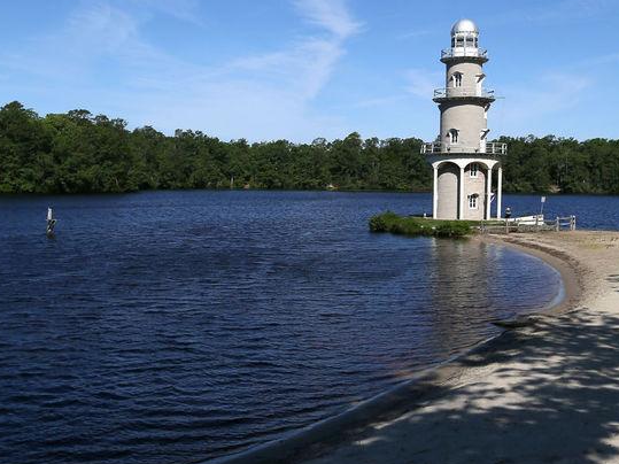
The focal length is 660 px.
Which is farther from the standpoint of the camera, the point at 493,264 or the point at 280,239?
the point at 280,239

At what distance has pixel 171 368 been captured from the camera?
15763 mm

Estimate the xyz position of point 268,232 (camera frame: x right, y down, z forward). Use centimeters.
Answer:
(-338, 2, 5478)

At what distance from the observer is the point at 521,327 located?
16.0 m

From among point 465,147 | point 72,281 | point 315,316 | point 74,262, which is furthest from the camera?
point 465,147

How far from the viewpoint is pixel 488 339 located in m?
16.1

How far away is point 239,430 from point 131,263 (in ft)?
81.3

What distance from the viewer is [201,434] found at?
38.2ft

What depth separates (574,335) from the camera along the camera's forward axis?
1438 cm

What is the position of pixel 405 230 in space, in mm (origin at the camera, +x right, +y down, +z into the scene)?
(7177, -145, 48240)

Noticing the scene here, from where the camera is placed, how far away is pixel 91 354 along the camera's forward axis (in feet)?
56.1

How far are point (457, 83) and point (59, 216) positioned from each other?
45.9 metres

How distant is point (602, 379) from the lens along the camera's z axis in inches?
435

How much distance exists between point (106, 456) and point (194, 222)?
55702 mm

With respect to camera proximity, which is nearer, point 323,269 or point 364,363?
point 364,363

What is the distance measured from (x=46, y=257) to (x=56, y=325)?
18.1 meters

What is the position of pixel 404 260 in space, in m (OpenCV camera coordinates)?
(5.07, 1.47, 34.51)

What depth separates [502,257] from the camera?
34.4 m

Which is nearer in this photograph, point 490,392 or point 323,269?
point 490,392

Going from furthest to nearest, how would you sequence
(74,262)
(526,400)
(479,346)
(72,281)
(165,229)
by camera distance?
(165,229), (74,262), (72,281), (479,346), (526,400)

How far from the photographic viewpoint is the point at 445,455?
28.0 ft

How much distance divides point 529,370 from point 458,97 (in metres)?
36.5

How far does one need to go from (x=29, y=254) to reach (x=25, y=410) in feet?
91.2
